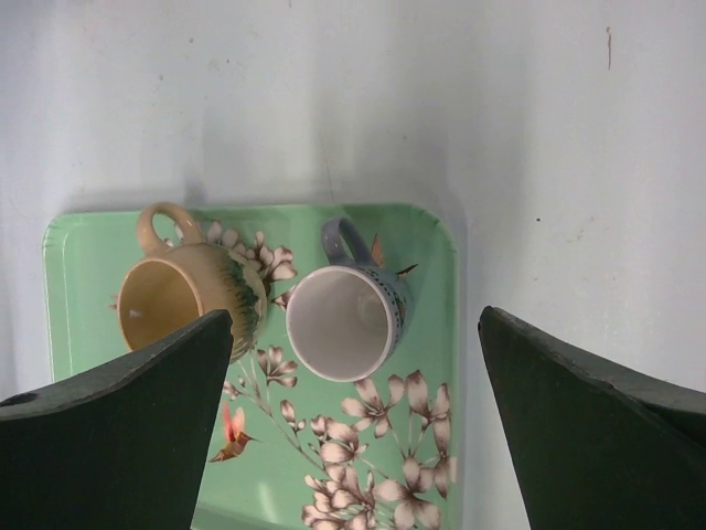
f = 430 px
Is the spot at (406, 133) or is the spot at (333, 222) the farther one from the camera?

the spot at (406, 133)

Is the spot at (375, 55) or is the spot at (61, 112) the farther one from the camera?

the spot at (61, 112)

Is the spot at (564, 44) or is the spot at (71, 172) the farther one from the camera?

the spot at (71, 172)

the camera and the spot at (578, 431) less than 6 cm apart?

no

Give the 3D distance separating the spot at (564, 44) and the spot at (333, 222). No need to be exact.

19 cm

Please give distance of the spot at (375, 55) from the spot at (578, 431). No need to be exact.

31 cm

